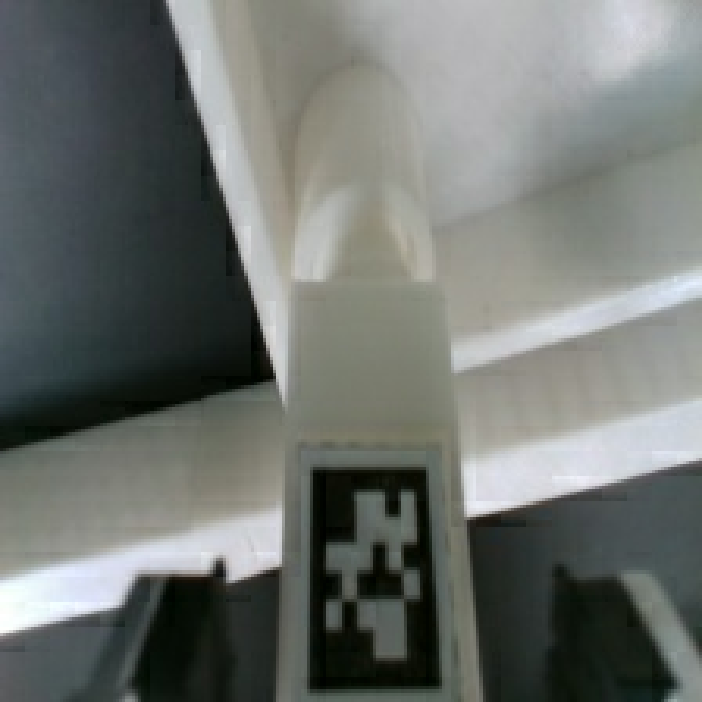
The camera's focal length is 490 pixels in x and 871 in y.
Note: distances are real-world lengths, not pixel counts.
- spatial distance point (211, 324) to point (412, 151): 0.078 m
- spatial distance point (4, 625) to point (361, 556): 0.153 m
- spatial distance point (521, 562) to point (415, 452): 0.187 m
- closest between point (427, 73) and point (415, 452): point (415, 452)
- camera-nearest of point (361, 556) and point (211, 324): point (361, 556)
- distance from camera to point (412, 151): 0.117 m
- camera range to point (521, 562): 0.252 m
